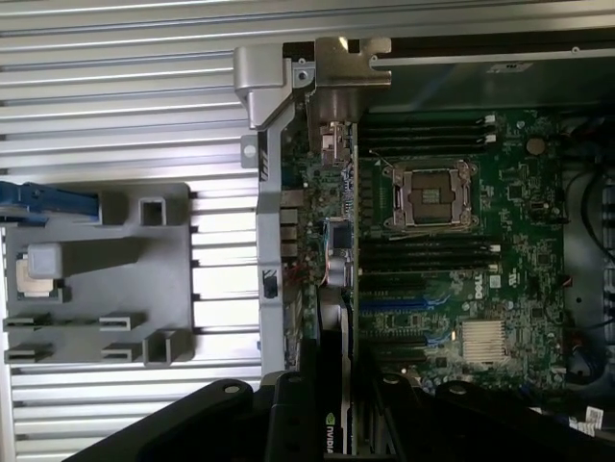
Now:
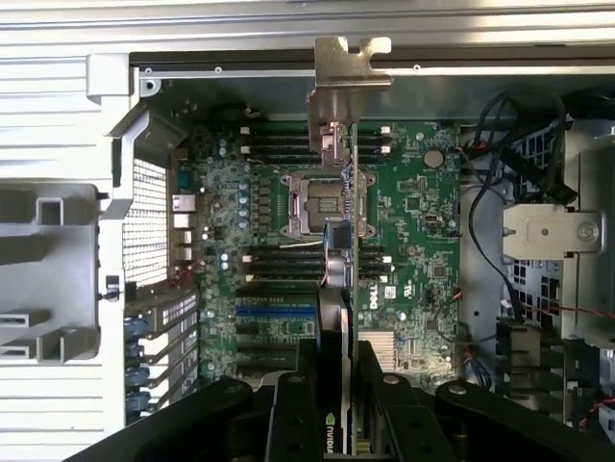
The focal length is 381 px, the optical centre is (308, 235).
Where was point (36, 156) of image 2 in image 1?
[125, 157]
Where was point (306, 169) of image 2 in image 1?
[407, 161]
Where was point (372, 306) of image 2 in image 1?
[477, 296]
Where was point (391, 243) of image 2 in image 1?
[495, 232]
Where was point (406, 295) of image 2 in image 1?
[511, 283]
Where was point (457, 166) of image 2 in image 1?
[559, 153]
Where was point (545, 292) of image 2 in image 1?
out of view
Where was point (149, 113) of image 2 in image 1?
[294, 104]
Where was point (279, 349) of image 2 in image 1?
[386, 343]
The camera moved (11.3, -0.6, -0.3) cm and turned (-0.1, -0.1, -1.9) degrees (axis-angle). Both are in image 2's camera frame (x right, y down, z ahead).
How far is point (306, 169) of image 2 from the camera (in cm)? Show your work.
Same point in image 1: (407, 161)
Lens distortion: small
With the camera's turn undone = (407, 161) rotated by (0.1, 0.1, 1.9) degrees = (410, 164)
Parallax in x = 410 - 306 = 104 px
Pixels from centre = 410 - 308 = 102 px
Depth = (focal length × move right - pixels from centre × move ahead) / parallax = (381 × 11.3 - 102 × (-0.3)) / 104 = (4305.3 - (-30.6)) / 104 = 4335.9 / 104 = 41.7 cm
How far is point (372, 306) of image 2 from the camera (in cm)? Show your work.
Same point in image 1: (477, 296)
Lens distortion: small
With the camera's turn undone = (477, 296) rotated by (0.1, 0.1, 1.9) degrees = (476, 301)
Parallax in x = 476 - 372 = 104 px
Pixels from centre = 476 - 308 = 168 px
Depth = (focal length × move right - pixels from centre × move ahead) / parallax = (381 × 11.3 - 168 × (-0.3)) / 104 = (4305.3 - (-50.4)) / 104 = 4355.7 / 104 = 41.9 cm
